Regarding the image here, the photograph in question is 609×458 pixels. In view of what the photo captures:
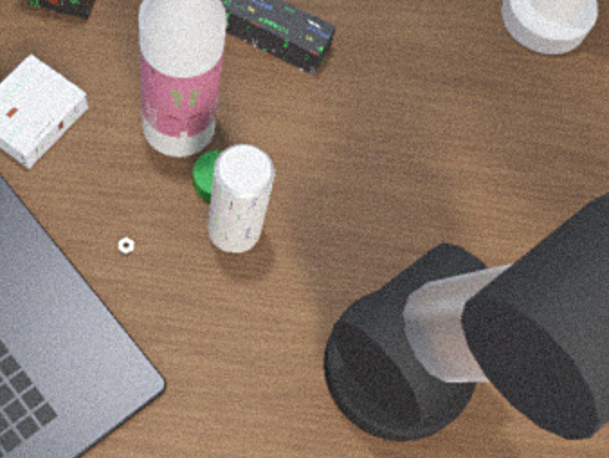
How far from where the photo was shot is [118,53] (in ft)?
3.408

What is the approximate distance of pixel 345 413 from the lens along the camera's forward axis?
0.906 metres

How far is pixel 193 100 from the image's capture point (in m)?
0.903

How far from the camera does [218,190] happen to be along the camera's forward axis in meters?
0.857

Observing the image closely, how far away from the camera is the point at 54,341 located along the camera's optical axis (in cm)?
89.2

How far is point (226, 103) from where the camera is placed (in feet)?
3.386

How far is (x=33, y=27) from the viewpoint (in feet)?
3.402

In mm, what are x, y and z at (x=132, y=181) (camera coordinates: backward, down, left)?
(-981, -48, 175)

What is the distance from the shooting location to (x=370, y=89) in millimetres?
1064

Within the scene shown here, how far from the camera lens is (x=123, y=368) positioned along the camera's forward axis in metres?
0.891
